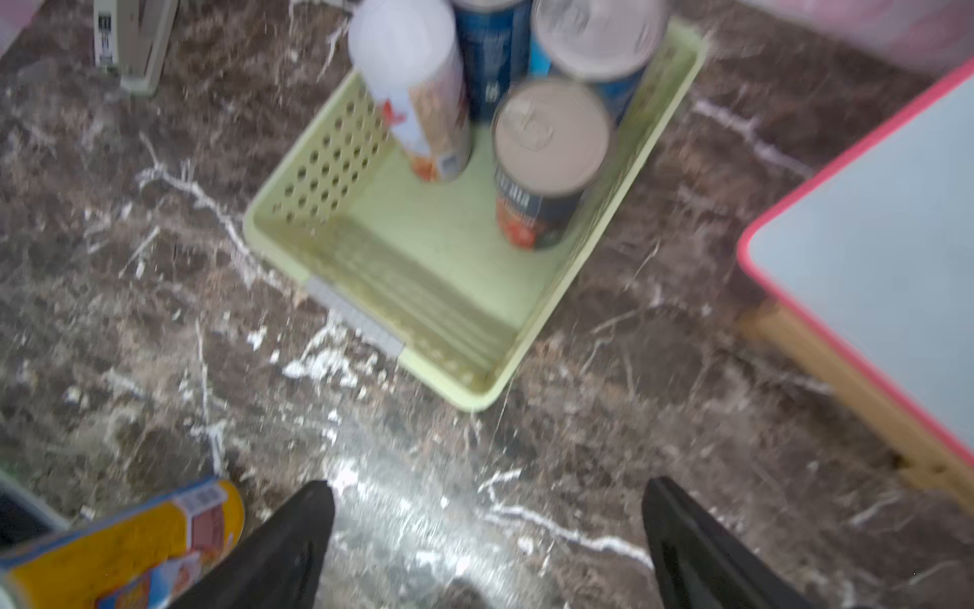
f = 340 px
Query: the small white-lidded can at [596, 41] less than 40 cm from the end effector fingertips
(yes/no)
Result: yes
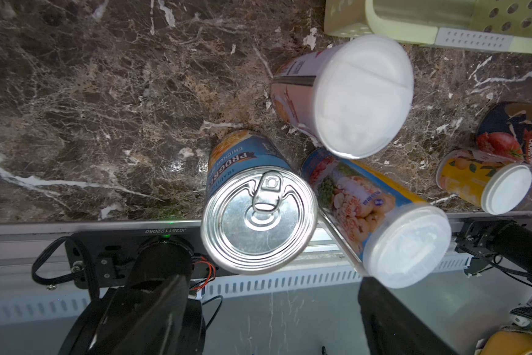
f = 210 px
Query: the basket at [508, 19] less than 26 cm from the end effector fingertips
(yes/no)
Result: no
